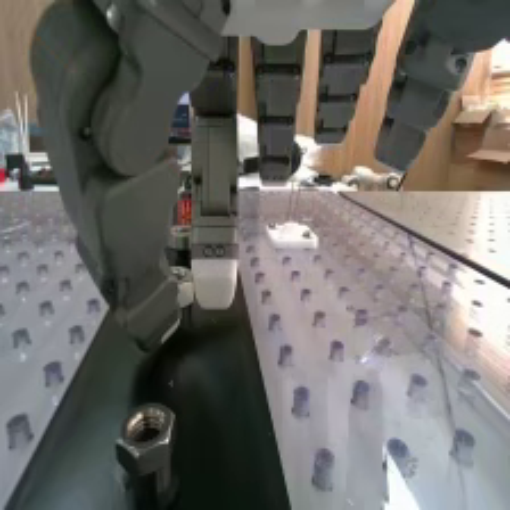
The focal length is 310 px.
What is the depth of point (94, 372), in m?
0.113
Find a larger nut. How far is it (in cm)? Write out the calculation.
Location: (144, 447)
Endpoints: (122, 437), (172, 442)
Span in the image = √((172 - 122)² + (442 - 437)²) = 50 px
Actual span ≈ 1.2 cm
Distance = focal length × actual span / span in the image = 310 × 1.2 / 50 = 7.4 cm
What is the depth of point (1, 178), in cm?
88.8
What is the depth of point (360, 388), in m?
0.122
